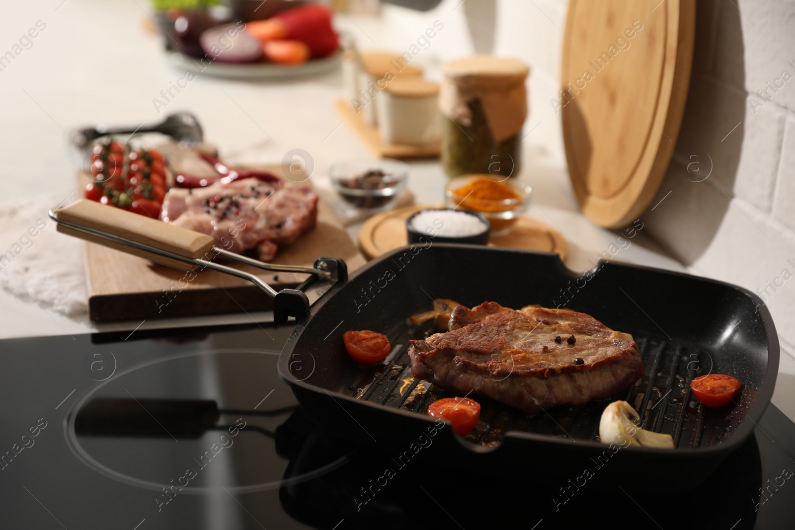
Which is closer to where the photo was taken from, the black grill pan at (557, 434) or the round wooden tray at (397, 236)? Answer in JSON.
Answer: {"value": "black grill pan"}
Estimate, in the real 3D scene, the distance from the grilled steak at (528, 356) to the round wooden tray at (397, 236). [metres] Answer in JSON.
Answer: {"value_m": 0.250}
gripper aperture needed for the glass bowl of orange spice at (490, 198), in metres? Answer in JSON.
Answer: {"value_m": 0.068}
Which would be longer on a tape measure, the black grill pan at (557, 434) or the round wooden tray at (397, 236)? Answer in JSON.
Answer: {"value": "black grill pan"}
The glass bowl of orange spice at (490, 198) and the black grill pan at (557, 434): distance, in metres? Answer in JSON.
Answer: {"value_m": 0.297}
